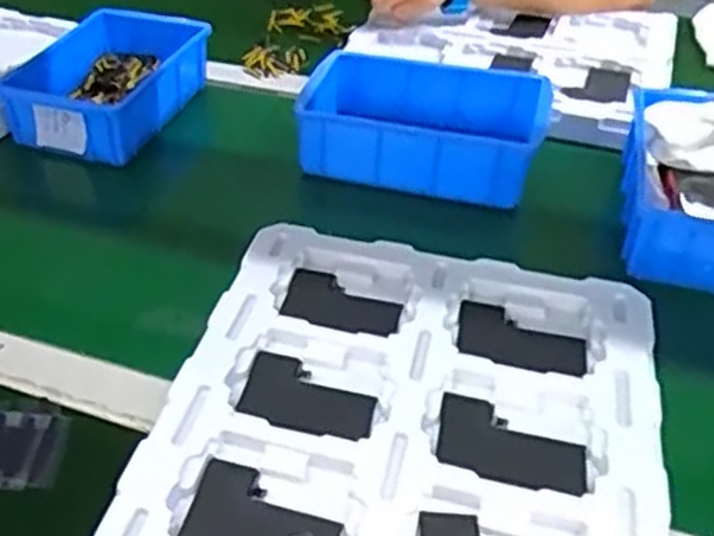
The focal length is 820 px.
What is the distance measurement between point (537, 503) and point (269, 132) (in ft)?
1.656

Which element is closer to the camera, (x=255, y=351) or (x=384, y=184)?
(x=255, y=351)

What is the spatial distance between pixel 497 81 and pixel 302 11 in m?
0.338

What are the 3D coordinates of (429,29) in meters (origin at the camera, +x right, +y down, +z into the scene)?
(0.075, -0.258, 0.902)

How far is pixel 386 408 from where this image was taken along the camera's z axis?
485mm

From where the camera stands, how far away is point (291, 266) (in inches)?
23.12

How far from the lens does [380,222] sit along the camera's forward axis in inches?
29.23

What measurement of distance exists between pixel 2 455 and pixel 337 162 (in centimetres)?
36.8

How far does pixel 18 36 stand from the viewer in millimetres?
864

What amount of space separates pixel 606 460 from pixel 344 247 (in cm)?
23.4

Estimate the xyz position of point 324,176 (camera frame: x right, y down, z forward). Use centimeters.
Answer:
(-2.9, -7.9, 70.4)

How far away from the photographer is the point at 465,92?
75.6cm

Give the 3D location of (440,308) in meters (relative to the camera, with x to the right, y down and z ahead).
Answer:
(0.054, 0.027, 0.560)

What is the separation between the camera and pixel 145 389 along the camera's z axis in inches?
20.25

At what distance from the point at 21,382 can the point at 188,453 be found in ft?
0.437

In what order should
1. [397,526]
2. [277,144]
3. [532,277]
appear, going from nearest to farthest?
1. [397,526]
2. [532,277]
3. [277,144]

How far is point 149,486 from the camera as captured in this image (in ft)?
1.396

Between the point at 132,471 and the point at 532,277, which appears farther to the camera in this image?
the point at 532,277

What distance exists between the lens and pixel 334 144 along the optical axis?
68.6cm

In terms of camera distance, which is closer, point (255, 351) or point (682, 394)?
point (255, 351)

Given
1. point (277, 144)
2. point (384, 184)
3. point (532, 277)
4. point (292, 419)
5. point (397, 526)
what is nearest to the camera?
point (397, 526)

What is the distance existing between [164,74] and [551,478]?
0.500m

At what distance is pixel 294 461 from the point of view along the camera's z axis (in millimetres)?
453
